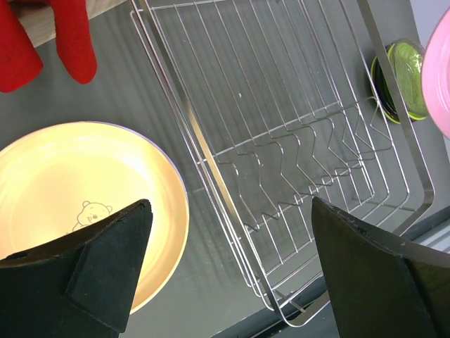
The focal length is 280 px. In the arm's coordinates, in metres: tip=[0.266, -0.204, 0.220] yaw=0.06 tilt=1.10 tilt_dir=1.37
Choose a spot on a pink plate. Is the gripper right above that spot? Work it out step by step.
Pink plate: pixel (438, 47)
Where the gripper would land: (154, 211)
Error right in the picture ≈ 0.242 m
Error up in the picture ≈ 0.167 m
Picture right, in the arm's axes = (cos(yaw), sin(yaw)) = (cos(0.06), sin(0.06)) = (0.998, 0.060)
Picture up, in the arm's axes = (-sin(yaw), cos(yaw)) = (-0.060, 0.998)
Move = error right × picture right + error up × picture up = 0.242 × (0.998, 0.060) + 0.167 × (-0.060, 0.998) = (0.231, 0.181) m
Goal = tip + move = (0.266, -0.204) + (0.231, 0.181) = (0.497, -0.023) m
Distance to move = √(0.231² + 0.181²) = 0.293 m
Lined up (within 0.02 m)? 0.293 ≥ 0.02, so no
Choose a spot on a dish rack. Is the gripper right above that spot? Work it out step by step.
Dish rack: pixel (264, 81)
Where the gripper would land: (154, 211)
Error right in the picture ≈ 0.155 m
Error up in the picture ≈ 0.198 m
Picture right, in the arm's axes = (cos(yaw), sin(yaw)) = (cos(0.06), sin(0.06)) = (0.998, 0.060)
Picture up, in the arm's axes = (-sin(yaw), cos(yaw)) = (-0.060, 0.998)
Move = error right × picture right + error up × picture up = 0.155 × (0.998, 0.060) + 0.198 × (-0.060, 0.998) = (0.143, 0.207) m
Goal = tip + move = (0.266, -0.204) + (0.143, 0.207) = (0.409, 0.003) m
Distance to move = √(0.143² + 0.207²) = 0.252 m
Lined up (within 0.02 m)? 0.252 ≥ 0.02, so no
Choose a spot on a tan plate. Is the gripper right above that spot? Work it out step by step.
Tan plate: pixel (69, 174)
Where the gripper would land: (154, 211)
Error right in the picture ≈ -0.093 m
Error up in the picture ≈ 0.037 m
Picture right, in the arm's axes = (cos(yaw), sin(yaw)) = (cos(0.06), sin(0.06)) = (0.998, 0.060)
Picture up, in the arm's axes = (-sin(yaw), cos(yaw)) = (-0.060, 0.998)
Move = error right × picture right + error up × picture up = -0.093 × (0.998, 0.060) + 0.037 × (-0.060, 0.998) = (-0.095, 0.031) m
Goal = tip + move = (0.266, -0.204) + (-0.095, 0.031) = (0.171, -0.173) m
Distance to move = √((-0.095)² + 0.031²) = 0.100 m
Lined up (within 0.02 m)? 0.100 ≥ 0.02, so no
